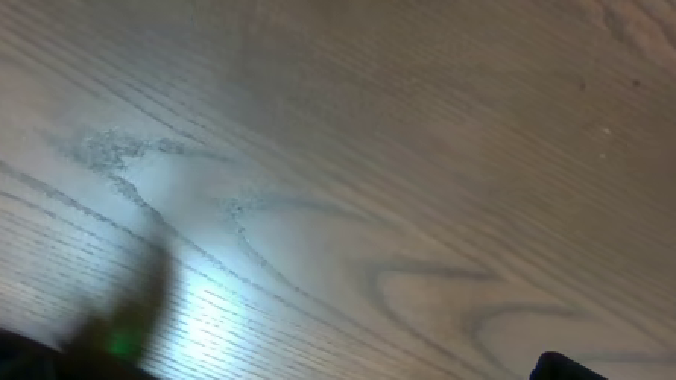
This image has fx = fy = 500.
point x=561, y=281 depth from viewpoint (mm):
400
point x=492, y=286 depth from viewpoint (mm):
391
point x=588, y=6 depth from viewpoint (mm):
337
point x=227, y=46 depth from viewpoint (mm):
307
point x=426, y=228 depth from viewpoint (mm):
367
